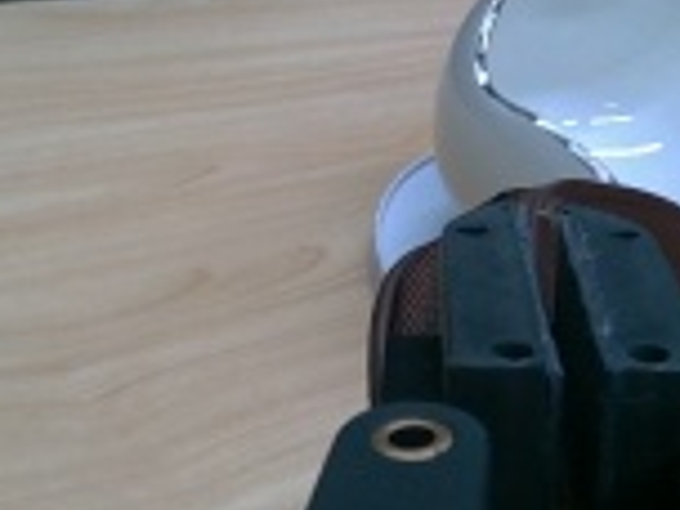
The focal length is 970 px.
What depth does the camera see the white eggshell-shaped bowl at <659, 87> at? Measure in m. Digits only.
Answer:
0.34
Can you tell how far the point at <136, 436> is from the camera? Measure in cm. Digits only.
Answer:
28
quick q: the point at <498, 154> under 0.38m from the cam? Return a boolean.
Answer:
True
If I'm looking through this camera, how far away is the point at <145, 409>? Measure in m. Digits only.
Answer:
0.29
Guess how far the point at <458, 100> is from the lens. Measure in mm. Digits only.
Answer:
277
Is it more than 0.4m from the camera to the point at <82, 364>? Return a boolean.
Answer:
False
